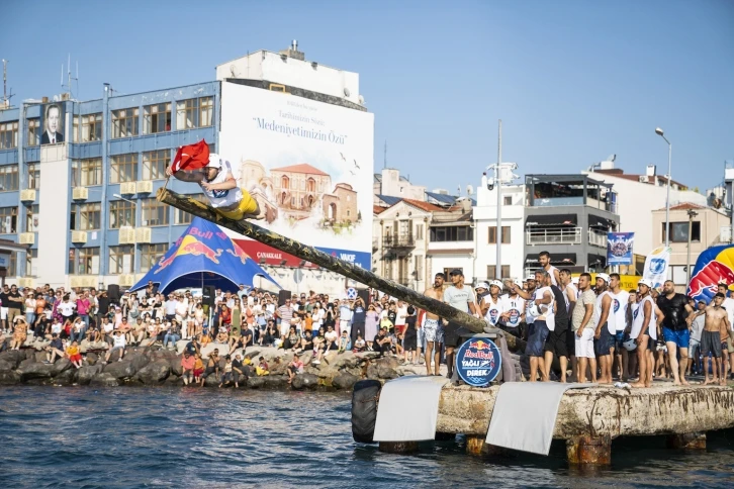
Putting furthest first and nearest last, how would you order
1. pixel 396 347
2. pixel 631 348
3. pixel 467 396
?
pixel 396 347 > pixel 631 348 > pixel 467 396

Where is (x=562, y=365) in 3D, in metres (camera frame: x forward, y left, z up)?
(18.45, -3.46, -2.14)

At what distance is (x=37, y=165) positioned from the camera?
7144cm

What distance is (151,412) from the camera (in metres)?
25.8

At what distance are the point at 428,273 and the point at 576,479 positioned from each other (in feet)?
211

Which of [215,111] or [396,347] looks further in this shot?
[215,111]

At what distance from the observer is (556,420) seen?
15930 millimetres

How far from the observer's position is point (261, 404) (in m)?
28.2

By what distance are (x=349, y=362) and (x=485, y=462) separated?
55.8 ft

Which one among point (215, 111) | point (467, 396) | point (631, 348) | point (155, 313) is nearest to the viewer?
point (467, 396)

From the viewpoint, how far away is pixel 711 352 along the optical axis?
20.6m

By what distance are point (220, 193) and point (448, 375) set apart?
6951mm

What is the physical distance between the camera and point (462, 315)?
16984 millimetres

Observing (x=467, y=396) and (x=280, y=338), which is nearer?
(x=467, y=396)

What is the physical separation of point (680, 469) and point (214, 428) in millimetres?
9997

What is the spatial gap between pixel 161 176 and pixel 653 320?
168 feet

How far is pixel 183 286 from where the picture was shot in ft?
125

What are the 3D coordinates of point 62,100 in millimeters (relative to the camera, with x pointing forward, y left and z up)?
(70438, 20578, 9726)

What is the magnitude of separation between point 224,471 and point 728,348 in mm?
11448

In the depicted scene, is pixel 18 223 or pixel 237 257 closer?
pixel 237 257

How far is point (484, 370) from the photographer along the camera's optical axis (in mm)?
16953

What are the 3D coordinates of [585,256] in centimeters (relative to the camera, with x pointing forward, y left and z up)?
(7206, -1512, -80)

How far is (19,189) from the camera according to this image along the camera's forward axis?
236ft
